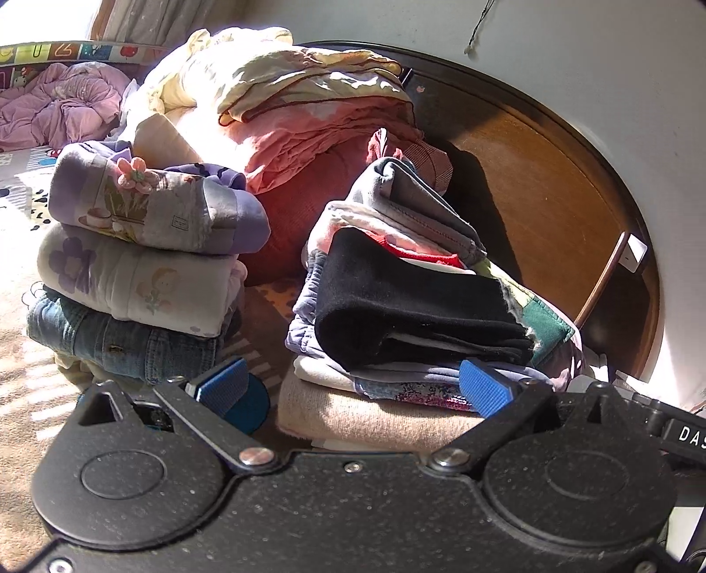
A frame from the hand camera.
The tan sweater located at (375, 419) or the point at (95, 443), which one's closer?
point at (95, 443)
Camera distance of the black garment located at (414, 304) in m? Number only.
0.285
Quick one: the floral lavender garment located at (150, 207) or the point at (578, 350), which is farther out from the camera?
point at (578, 350)
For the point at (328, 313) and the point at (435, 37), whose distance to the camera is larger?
point at (435, 37)
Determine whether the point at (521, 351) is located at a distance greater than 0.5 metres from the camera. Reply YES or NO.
NO
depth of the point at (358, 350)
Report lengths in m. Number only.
0.248
